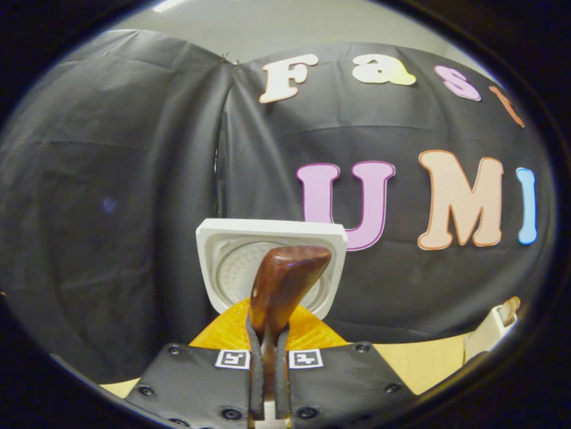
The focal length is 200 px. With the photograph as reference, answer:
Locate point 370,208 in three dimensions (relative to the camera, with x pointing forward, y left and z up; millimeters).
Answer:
(543, -258, 21)

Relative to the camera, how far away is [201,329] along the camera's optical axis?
0.588m

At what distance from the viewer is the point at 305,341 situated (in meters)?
0.075

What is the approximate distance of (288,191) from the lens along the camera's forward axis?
0.680 m

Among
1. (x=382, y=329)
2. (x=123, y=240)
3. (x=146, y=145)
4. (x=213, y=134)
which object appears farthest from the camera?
(x=213, y=134)

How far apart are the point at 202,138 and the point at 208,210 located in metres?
0.307

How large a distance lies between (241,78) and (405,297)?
1272 millimetres

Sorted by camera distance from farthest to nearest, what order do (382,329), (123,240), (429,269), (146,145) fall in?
(382,329)
(429,269)
(146,145)
(123,240)

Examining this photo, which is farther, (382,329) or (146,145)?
(382,329)

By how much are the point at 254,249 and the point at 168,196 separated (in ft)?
1.375

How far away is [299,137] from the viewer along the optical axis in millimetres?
642

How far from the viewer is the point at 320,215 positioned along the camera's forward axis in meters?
0.632

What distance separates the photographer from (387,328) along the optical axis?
50.5 centimetres

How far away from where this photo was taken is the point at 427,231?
0.454 meters

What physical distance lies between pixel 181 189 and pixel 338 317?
0.756 meters

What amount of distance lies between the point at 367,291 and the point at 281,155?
621 millimetres

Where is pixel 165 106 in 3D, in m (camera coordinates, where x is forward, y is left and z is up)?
(0.433, 0.378, 0.403)

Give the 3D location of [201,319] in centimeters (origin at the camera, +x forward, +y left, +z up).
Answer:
(60.1, 32.3, -47.1)

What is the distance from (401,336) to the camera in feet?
1.547

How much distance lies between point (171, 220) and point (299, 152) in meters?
0.507

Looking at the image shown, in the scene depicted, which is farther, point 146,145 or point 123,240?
point 146,145

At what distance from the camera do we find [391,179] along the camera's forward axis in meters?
0.505
